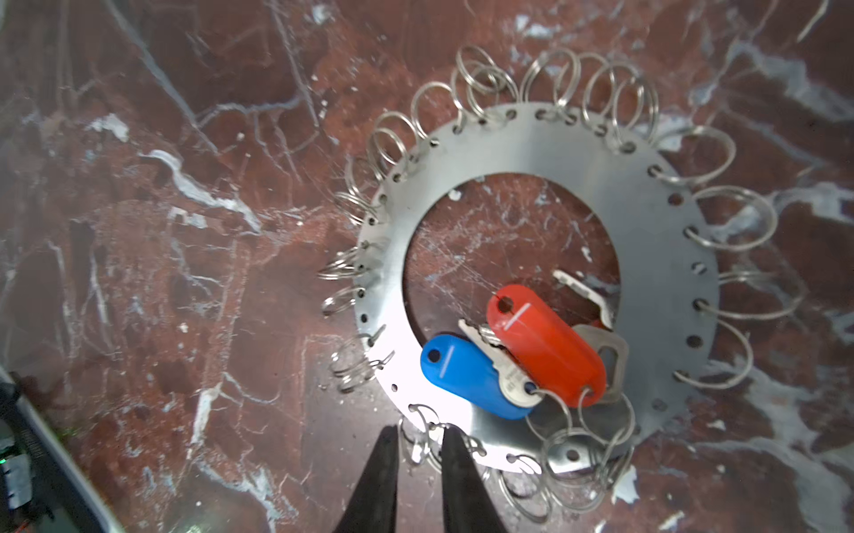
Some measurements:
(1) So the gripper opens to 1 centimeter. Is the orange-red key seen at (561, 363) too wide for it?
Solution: yes
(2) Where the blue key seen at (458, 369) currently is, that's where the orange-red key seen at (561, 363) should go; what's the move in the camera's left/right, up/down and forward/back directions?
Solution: left: 3.5 centimeters, down: 0.7 centimeters, forward: 1.7 centimeters
